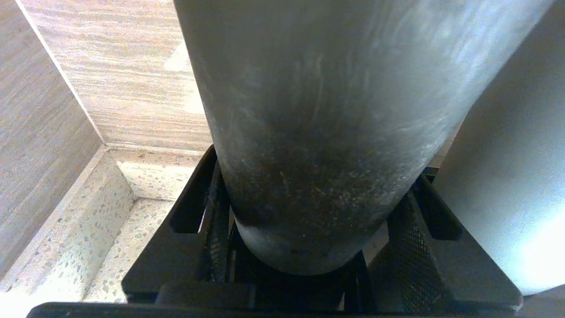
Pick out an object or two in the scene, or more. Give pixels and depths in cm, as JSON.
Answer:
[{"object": "dark cup", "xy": [309, 133], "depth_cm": 4.2}]

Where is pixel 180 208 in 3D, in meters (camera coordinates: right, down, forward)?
(-0.024, 0.011, 0.067)

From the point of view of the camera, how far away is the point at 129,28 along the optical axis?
0.504ft

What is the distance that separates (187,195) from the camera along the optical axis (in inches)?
2.77

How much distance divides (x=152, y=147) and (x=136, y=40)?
0.085 meters

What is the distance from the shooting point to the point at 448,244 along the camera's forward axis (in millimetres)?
60

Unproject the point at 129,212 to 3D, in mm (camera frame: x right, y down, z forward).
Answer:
(-126, 41, 236)

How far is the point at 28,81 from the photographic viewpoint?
0.152 metres

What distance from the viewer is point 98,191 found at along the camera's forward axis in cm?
19.5

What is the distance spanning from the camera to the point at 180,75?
0.569 feet

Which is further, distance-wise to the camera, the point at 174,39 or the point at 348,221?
the point at 174,39

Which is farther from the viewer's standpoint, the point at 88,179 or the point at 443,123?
the point at 88,179

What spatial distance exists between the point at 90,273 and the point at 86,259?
0.012 metres

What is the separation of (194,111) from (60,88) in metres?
0.080

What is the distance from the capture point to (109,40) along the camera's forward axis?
0.159 metres

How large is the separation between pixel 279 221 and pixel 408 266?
3.3cm

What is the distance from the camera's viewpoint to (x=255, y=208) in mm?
64

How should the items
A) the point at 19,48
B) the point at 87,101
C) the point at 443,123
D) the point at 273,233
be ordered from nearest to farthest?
the point at 443,123 → the point at 273,233 → the point at 19,48 → the point at 87,101
